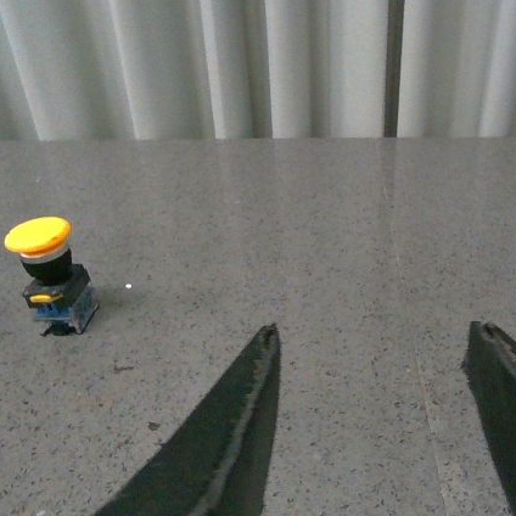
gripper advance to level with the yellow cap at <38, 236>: 0.189 meters
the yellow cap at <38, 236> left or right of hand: Left
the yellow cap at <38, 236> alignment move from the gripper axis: Left 0.188 meters; down 0.089 meters
